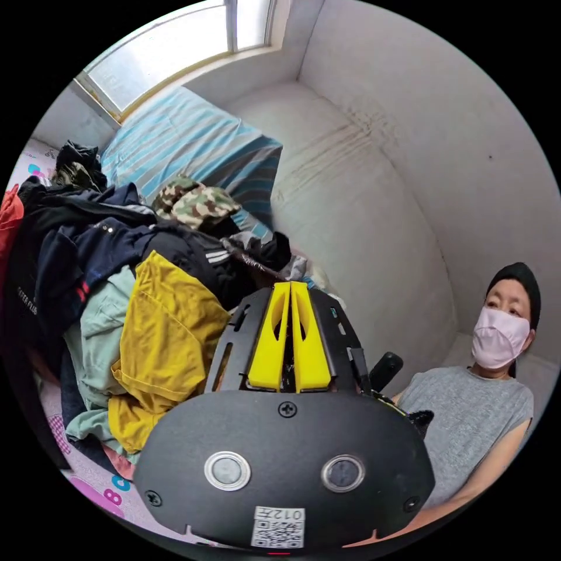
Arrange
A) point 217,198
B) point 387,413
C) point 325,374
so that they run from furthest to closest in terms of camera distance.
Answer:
point 217,198 > point 325,374 > point 387,413

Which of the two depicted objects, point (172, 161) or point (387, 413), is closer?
point (387, 413)

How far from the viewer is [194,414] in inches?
1.67

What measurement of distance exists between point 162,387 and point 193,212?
433mm

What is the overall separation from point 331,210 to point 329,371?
1.42 metres

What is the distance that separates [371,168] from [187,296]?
6.153ft

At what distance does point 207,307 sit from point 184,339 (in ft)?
0.23

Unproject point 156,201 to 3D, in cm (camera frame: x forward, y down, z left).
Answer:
(46.5, -31.5, 47.2)

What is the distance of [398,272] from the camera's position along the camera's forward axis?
1.40m

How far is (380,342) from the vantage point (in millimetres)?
1434

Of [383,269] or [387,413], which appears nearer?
[387,413]

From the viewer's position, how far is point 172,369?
198 millimetres

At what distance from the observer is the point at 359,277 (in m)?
1.35

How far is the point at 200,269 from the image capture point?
0.972ft

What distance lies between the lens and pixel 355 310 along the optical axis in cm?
136.9

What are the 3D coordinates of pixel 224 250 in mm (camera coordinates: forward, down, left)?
(358, -79, 131)

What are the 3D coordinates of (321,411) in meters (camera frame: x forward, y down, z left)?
(0.045, 0.042, -0.013)

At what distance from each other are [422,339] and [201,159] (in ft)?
8.46

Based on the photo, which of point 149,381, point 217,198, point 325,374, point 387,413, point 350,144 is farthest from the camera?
point 350,144

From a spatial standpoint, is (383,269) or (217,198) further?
(383,269)

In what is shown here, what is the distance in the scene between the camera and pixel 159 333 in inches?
8.02

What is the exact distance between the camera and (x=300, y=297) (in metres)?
0.11

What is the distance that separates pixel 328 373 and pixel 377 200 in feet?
5.73
